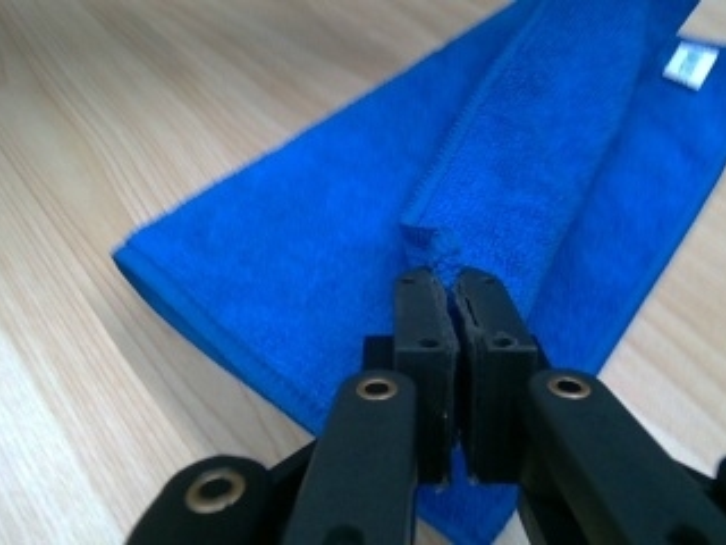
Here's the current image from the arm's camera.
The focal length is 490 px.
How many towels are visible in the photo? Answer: There is one towel visible in the photo.
For this image, determine the depth of the white label at pixel (690, 62). Give it in inches. Roughly is fine. Return JSON. Answer: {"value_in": 10}
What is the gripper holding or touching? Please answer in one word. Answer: Towel
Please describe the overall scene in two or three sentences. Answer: A blue towel lies partly folded on a surface with a light wood grain. A black gripper with brass-coloured rings at its joints extends from the bottom of the view, and its jaws are closed at a corner of the fabric. A small pale tag is visible near the upper right.
Give the 3D distance separating the point at (654, 207) and the towel at pixel (377, 214). Give it in inches. Roughly is fine. Return JSON. Answer: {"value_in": 5}
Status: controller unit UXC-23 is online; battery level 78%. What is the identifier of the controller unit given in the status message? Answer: The controller unit's identifier is UXC-23.
